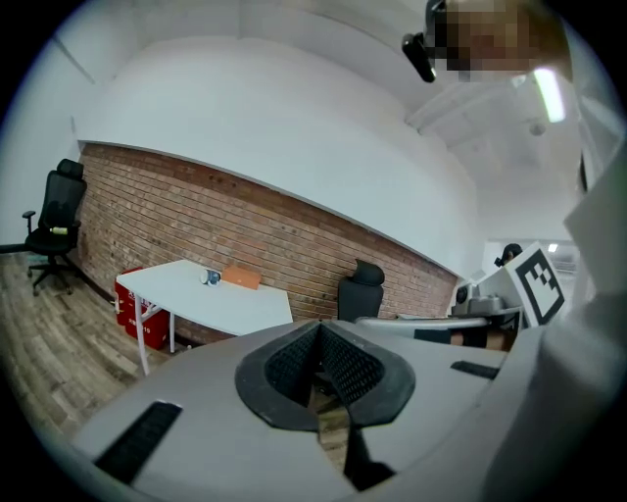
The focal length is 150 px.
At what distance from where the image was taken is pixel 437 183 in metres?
1.296

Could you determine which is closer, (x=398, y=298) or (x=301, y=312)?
(x=301, y=312)

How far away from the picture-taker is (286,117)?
85.8 cm

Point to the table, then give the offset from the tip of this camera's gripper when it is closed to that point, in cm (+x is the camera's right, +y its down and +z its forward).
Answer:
(230, 302), offset (-40.3, 19.6, 50.2)

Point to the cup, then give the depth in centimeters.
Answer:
[212,278], 67.8 centimeters

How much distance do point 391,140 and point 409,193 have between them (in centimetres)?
53.0

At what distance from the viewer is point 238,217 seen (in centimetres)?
95.6

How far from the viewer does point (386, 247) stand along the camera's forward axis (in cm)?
129.5

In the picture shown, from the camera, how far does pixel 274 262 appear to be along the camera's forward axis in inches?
40.88

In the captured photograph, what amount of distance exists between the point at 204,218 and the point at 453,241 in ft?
8.285

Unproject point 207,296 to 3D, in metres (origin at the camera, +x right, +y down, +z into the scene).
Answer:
(-0.492, 0.216, 0.567)

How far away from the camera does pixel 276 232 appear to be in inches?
40.67

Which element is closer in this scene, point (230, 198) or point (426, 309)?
point (230, 198)

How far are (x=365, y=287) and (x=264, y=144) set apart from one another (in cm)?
123.3

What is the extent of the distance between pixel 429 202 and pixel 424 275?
32.04 inches

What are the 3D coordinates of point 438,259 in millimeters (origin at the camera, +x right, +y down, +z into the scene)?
(1341, 113, 1345)

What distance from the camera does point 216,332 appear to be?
0.935m

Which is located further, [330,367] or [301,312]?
[301,312]

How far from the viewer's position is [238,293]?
737 millimetres
